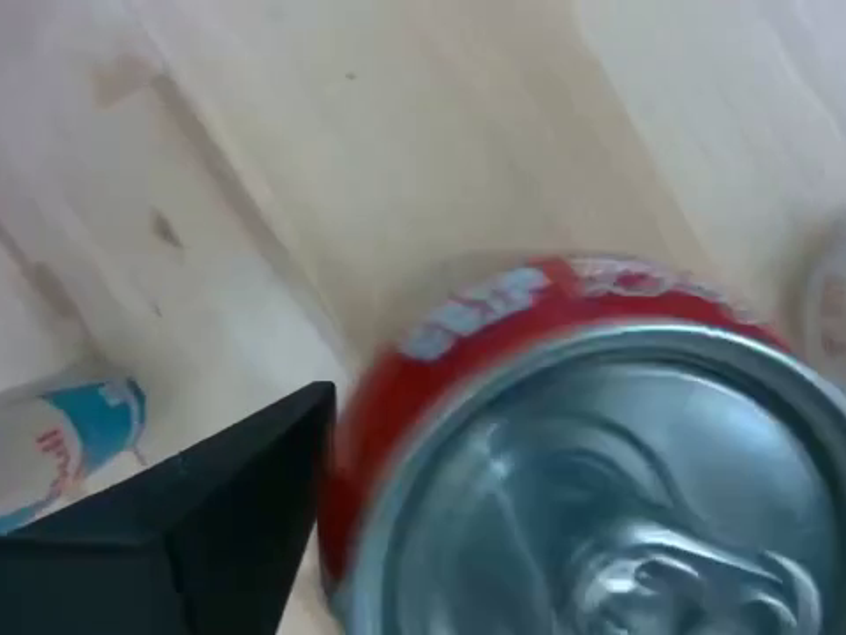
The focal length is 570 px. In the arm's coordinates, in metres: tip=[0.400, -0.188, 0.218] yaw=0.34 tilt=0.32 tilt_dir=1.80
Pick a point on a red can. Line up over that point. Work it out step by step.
Red can: at (601, 461)
Spot straight below the gripper: (538, 412)
Offset right in the picture ≈ 0.003 m
Offset up in the picture ≈ 0.002 m
Picture right, in the arm's axes = (cos(yaw), sin(yaw)) = (cos(0.34), sin(0.34)) = (0.943, 0.333)
Picture up, in the arm's axes = (-sin(yaw), cos(yaw)) = (-0.333, 0.943)
Move = offset right × picture right + offset up × picture up = 0.003 × (0.943, 0.333) + 0.002 × (-0.333, 0.943) = (0.002, 0.003) m
Goal = tip + move = (0.400, -0.188) + (0.002, 0.003) = (0.402, -0.185) m
Distance to move = √(0.002² + 0.003²) = 0.004 m
Lined up to begin with (within 0.02 m)? 0.004 < 0.02, so yes
